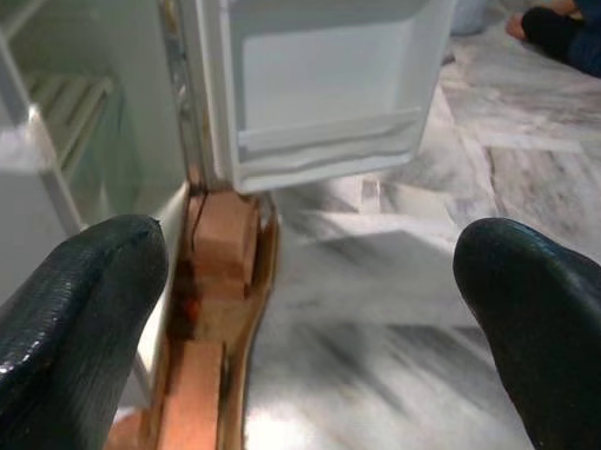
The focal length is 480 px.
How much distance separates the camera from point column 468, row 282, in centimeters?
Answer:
Looks like 10.3cm.
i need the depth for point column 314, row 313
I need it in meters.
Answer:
Estimated at 1.006m.
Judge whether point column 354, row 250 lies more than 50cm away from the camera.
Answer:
Yes.
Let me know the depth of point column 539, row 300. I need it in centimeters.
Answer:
That's 7.9cm.
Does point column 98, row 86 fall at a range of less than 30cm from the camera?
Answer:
No.
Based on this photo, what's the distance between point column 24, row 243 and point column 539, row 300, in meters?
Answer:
The distance is about 0.385m.
